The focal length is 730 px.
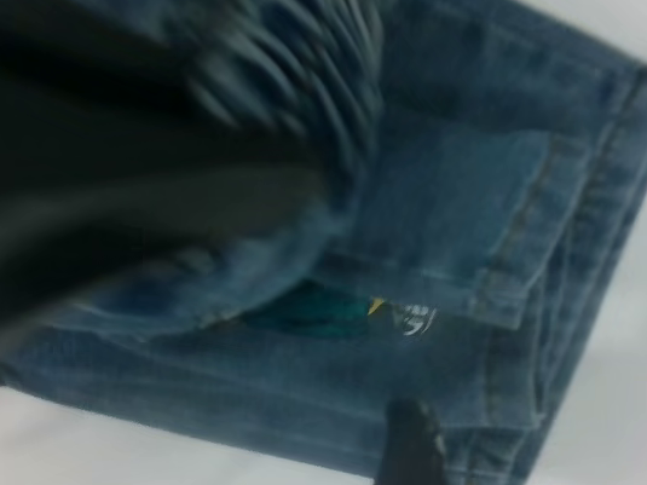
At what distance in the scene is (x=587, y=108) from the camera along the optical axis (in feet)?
0.98

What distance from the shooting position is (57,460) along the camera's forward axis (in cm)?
33.8

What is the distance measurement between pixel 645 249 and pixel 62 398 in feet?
0.85

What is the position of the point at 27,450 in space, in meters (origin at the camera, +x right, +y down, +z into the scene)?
(-0.137, 0.097, 0.342)

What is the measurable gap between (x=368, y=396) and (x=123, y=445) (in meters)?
0.11

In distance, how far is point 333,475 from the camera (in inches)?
12.30

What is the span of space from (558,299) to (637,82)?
0.09m

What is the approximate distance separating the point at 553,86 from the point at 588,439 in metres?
0.14

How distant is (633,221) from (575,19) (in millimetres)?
85

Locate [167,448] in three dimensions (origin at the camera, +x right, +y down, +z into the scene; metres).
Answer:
(-0.069, 0.092, 0.327)

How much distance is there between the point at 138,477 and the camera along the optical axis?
1.086 feet

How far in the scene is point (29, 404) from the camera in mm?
339

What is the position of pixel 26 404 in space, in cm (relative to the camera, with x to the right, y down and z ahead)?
(-13.7, 7.5, 34.0)

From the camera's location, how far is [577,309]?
0.31m

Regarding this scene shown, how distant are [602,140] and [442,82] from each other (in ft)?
0.23

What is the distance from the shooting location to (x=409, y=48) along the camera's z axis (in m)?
0.29

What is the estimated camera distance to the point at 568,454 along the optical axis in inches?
11.88

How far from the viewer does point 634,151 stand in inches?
11.76
